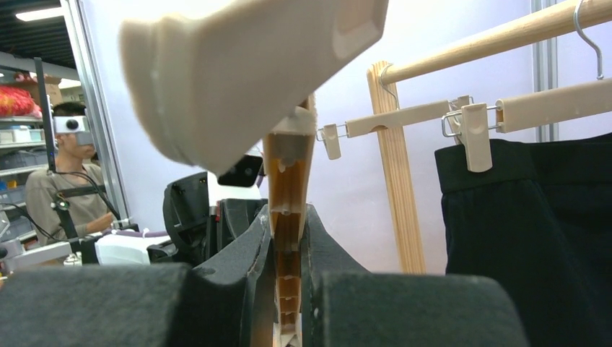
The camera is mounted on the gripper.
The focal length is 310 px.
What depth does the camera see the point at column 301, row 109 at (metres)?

0.074

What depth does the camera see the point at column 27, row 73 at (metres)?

4.065

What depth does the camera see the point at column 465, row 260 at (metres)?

0.267

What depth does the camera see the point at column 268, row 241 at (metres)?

0.101

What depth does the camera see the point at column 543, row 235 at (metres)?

0.256

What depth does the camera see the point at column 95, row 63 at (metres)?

0.717

